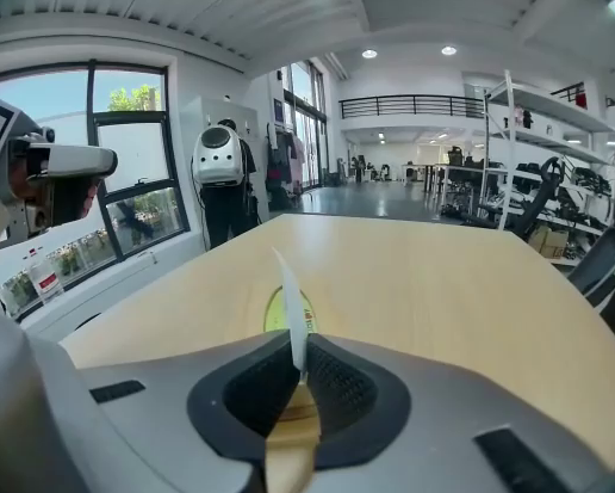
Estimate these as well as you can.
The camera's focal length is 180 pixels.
Looking at this photo, what's the depth of point (153, 155)?
A: 1.02 metres
B: 0.67 metres
C: 1.54 metres
Answer: C: 1.54 metres
Is point (464, 172) set back farther from the camera than point (197, 272)?
A: Yes
B: No
Answer: A: Yes
I want the one farther from the camera, point (163, 217) or point (309, 248).
A: point (163, 217)
B: point (309, 248)
Answer: A: point (163, 217)
How far away does point (179, 227) sit from the point where this was shot?
A: 2.06 metres
B: 1.38 metres
Answer: A: 2.06 metres
How far back from the lens is point (381, 145)?
A: 7.56 metres
B: 4.36 metres
Answer: B: 4.36 metres
